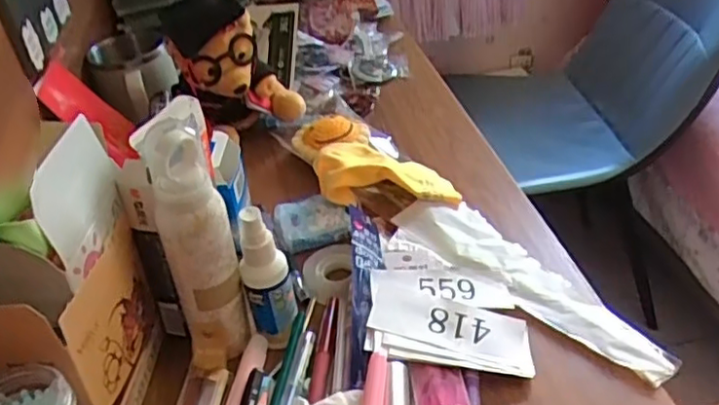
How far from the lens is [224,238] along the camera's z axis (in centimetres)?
43.2

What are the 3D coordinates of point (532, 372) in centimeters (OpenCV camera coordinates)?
(11.7, 11.5, 44.2)

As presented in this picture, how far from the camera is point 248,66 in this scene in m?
0.699

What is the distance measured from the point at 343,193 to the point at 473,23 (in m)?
1.065

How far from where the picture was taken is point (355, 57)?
3.001ft

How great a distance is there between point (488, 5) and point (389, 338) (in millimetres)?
1181

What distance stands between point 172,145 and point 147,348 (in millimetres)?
173

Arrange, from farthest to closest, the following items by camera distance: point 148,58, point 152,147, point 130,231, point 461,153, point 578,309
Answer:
point 148,58
point 461,153
point 578,309
point 130,231
point 152,147

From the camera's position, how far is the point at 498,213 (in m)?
0.609

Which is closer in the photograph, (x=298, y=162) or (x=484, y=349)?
(x=484, y=349)

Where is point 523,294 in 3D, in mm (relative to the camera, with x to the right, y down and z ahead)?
(126, 71, 503)

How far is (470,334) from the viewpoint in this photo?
0.463 metres

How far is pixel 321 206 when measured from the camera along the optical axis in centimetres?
61.0

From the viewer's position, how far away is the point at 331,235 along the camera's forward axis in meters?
0.588

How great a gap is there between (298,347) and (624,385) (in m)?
0.225

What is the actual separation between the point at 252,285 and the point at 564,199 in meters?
0.984

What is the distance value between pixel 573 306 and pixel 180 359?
30.5cm

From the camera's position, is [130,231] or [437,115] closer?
[130,231]

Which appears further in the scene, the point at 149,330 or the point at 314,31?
the point at 314,31

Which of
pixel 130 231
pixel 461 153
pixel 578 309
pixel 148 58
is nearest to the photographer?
pixel 130 231

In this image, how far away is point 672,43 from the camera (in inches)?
51.62

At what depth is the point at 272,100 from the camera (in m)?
0.765

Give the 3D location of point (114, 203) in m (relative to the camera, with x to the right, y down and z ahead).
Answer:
(-0.160, 0.001, 0.427)
